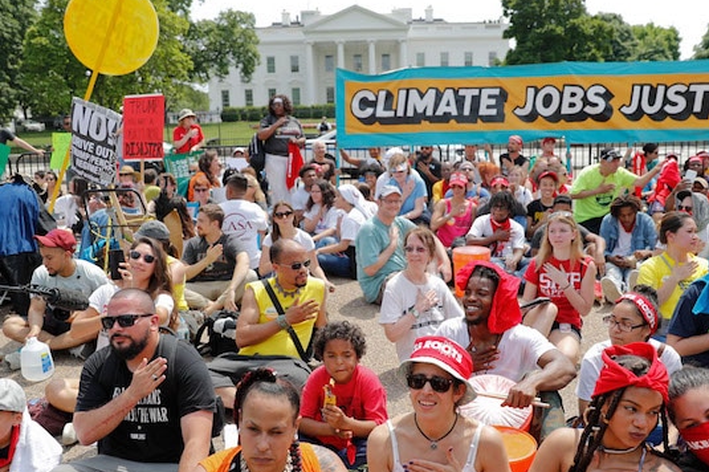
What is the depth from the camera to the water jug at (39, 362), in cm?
583.6
